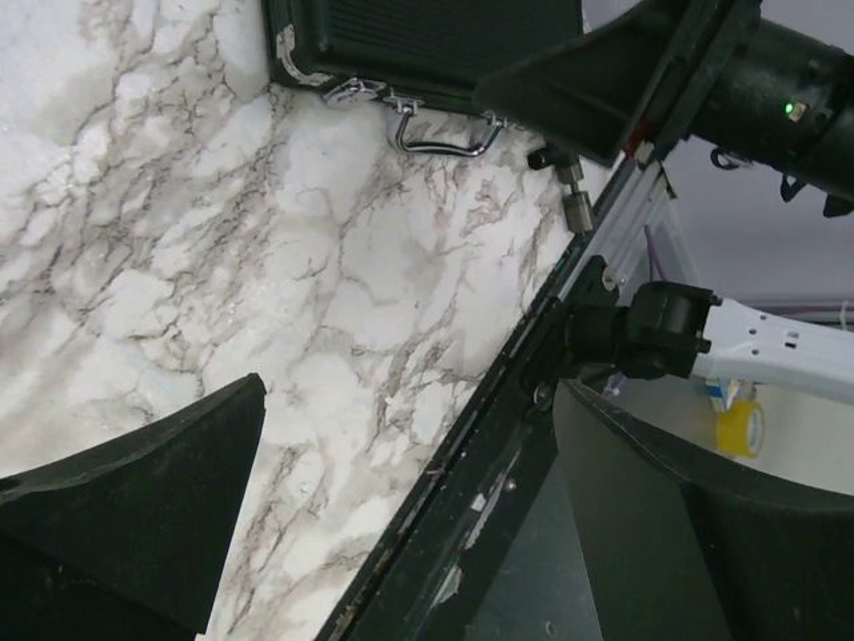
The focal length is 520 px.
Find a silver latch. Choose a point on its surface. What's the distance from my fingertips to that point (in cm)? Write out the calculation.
Where the fingertips would meet: at (408, 393), depth ≈ 14.9 cm
Silver latch: at (356, 92), depth ≈ 34.8 cm
Forward = object depth − fingertip depth = 34.8 − 14.9 = 19.9 cm
Right of the fingertips ≈ -4.3 cm
Down from the fingertips ≈ -17.5 cm
Straight-line distance = √(forward² + right² + down²) = √(19.9² + (-4.3)² + (-17.5)²) = 26.8 cm
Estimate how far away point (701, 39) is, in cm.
22.5
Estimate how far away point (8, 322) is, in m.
0.264
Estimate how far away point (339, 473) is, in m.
0.398
